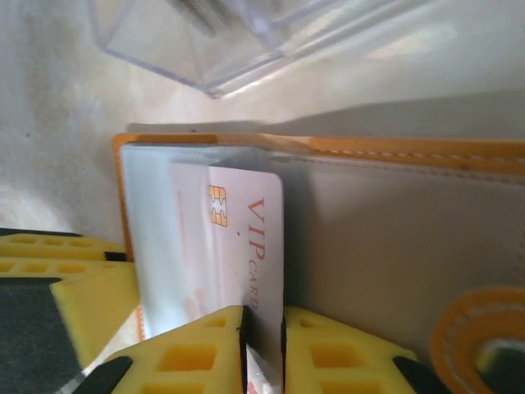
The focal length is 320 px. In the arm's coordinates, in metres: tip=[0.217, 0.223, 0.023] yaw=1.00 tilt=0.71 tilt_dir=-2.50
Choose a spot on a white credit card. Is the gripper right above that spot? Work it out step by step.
White credit card: at (247, 238)
Where the gripper would land: (264, 322)
Error right in the image ≈ -0.001 m
Error up in the image ≈ 0.026 m
Image right, in the arm's axes = (cos(yaw), sin(yaw)) = (cos(1.00), sin(1.00)) = (0.540, 0.841)
Image up, in the arm's axes = (-sin(yaw), cos(yaw)) = (-0.841, 0.540)
Move = error right · image right + error up · image up = -0.001 · (0.540, 0.841) + 0.026 · (-0.841, 0.540) = (-0.022, 0.013) m
New position = tip + move = (0.217, 0.223) + (-0.022, 0.013) = (0.195, 0.236) m
Distance to move = √((-0.022)² + 0.013²) = 0.026 m
Lined up (within 0.02 m)? 0.026 ≥ 0.02, so no
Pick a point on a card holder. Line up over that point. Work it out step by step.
Card holder: at (394, 247)
Where the gripper would land: (264, 322)
Error right in the image ≈ 0.032 m
Error up in the image ≈ 0.029 m
Image right, in the arm's axes = (cos(yaw), sin(yaw)) = (cos(1.00), sin(1.00)) = (0.540, 0.841)
Image up, in the arm's axes = (-sin(yaw), cos(yaw)) = (-0.841, 0.540)
Move = error right · image right + error up · image up = 0.032 · (0.540, 0.841) + 0.029 · (-0.841, 0.540) = (-0.007, 0.043) m
New position = tip + move = (0.217, 0.223) + (-0.007, 0.043) = (0.210, 0.266) m
Distance to move = √((-0.007)² + 0.043²) = 0.044 m
Lined up before the move (within 0.02 m)? 0.044 ≥ 0.02, so no
